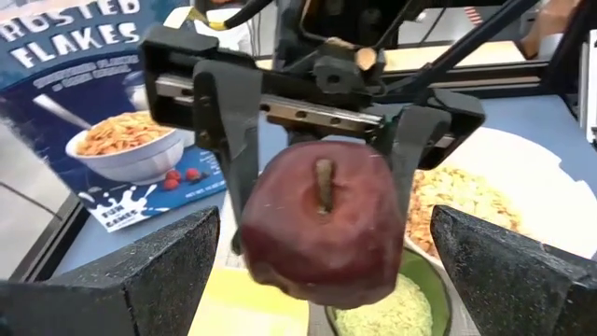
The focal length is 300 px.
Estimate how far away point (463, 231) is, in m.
0.088
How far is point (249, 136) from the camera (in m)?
0.134
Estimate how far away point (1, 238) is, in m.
1.547
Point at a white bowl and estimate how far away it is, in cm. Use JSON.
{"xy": [137, 166], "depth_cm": 37.0}
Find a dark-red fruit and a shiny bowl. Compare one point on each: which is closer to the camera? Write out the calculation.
Dark-red fruit: pixel (322, 228), depth ≈ 9.6 cm
Shiny bowl: pixel (417, 269), depth ≈ 24.0 cm
Depths: 9.6 < 24.0
Answer: dark-red fruit
